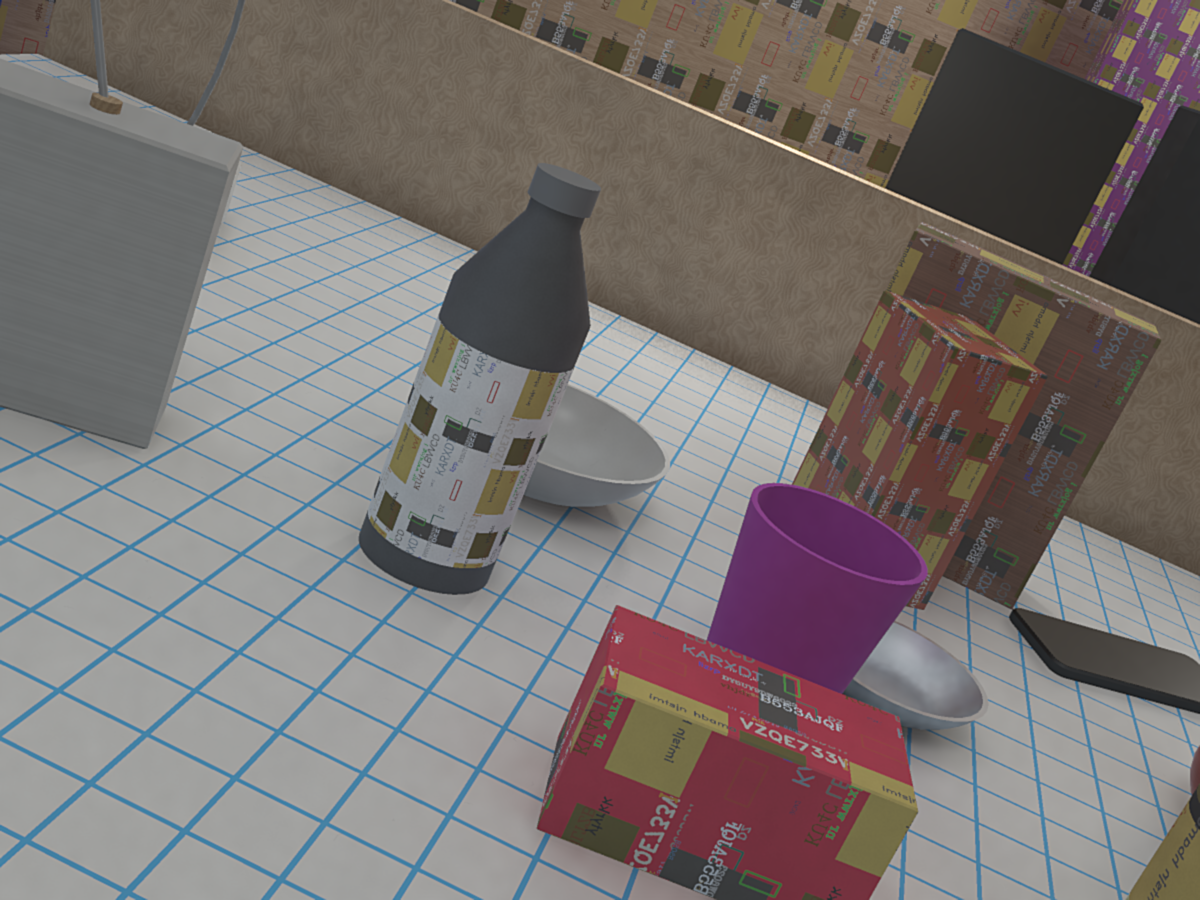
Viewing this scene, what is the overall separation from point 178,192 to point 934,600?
1.720ft

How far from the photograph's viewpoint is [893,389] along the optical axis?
848 millimetres

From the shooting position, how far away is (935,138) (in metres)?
1.918

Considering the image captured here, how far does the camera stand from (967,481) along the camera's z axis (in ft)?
2.786

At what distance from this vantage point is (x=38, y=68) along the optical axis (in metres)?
1.249

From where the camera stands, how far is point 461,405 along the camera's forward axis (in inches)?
25.17

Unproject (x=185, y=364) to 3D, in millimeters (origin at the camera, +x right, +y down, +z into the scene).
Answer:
(-231, -48, 800)

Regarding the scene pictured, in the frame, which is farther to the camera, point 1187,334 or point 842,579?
point 1187,334

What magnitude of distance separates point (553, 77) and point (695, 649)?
0.770 meters

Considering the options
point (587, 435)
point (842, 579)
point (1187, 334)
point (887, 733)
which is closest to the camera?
point (887, 733)

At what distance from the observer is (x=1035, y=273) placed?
0.936 m

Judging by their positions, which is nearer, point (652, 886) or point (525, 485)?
point (652, 886)

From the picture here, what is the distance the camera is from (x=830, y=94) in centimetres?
339.3

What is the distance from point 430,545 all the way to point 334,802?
17.5cm

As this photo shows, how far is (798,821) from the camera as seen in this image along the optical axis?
52.6cm

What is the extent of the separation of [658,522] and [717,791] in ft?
1.110

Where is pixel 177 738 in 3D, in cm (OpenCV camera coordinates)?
(-14.9, 10.2, 50.7)
